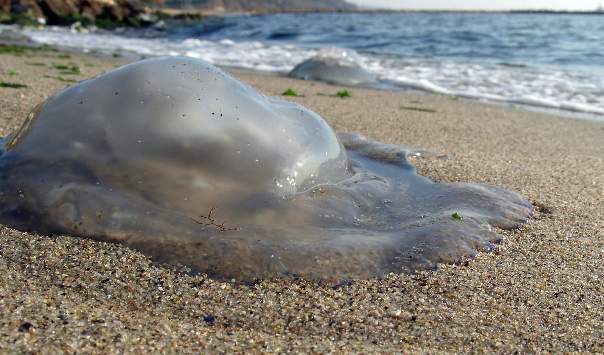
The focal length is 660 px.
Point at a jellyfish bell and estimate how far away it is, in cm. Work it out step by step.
Position in the image: (335, 68)
Opposite edges: (292, 69), (372, 74)
Apparent size = sqrt((372 - 292)^2 + (74 - 69)^2) = 80 px
Physical size ≈ 29.0 cm
Depth = focal length * physical size / apparent size = 660 * 29.0 / 80 = 239.2 cm
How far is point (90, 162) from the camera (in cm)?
92.0
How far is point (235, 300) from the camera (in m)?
0.84
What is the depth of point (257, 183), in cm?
93.4
